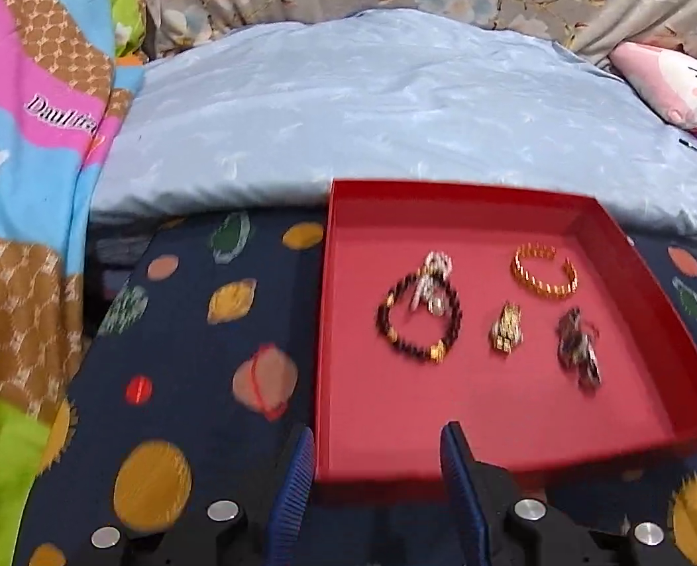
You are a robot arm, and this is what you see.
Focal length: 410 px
Say the depth of point <303, 135>. (Unit: inches) Say it as you would aloud. Sixteen inches
Please tell me whether point <664, 93> or point <37, 302> is farther from the camera. Point <664, 93>
Please tell me the depth of point <688, 445> as seen from the camera. (Unit: inches) Say it as you would aloud. Six inches
